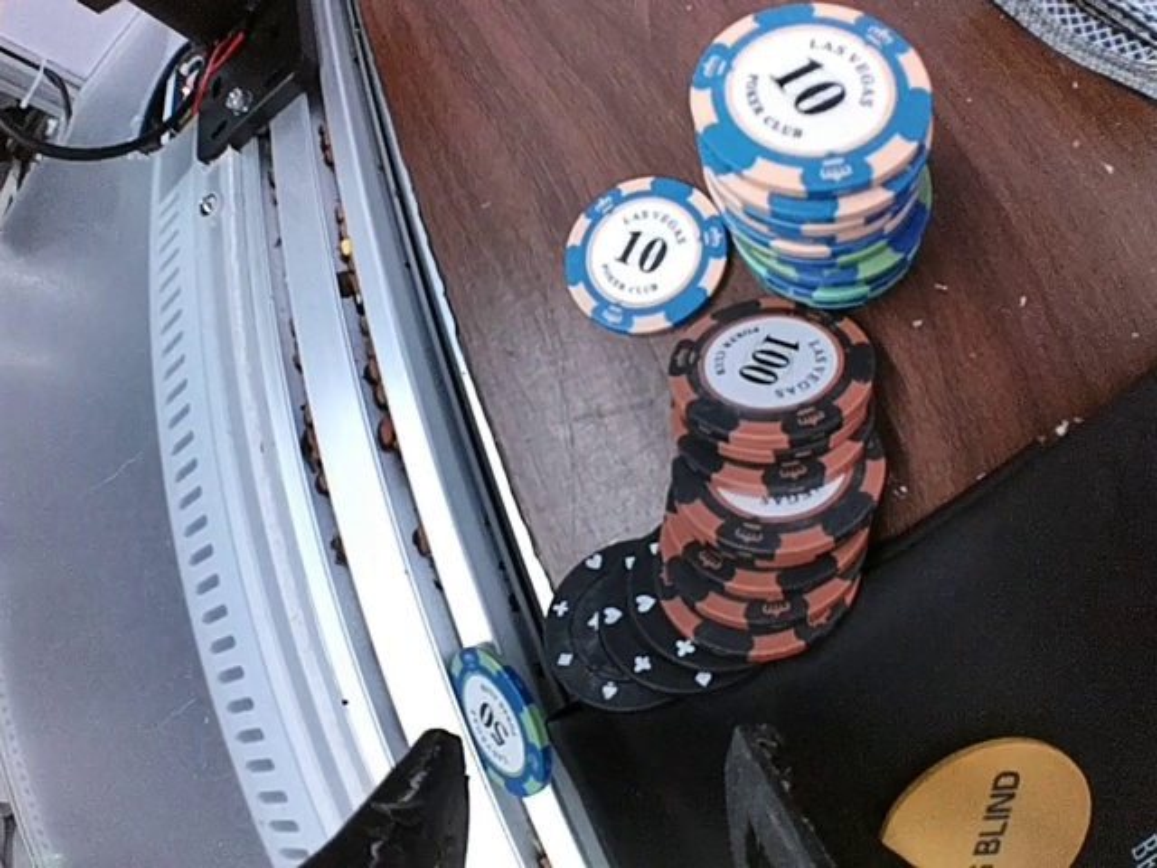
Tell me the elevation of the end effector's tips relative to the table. 1.5 inches
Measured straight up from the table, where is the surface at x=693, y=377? 0.8 inches
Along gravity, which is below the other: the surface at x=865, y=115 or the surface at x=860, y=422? The surface at x=860, y=422
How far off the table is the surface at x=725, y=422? 1.0 inches
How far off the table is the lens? 5.1 inches
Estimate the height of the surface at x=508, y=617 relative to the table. 0.0 inches
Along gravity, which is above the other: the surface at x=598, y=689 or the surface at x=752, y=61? The surface at x=752, y=61
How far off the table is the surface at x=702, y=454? 0.9 inches
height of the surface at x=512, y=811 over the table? 0.0 inches
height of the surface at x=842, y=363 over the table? 0.7 inches
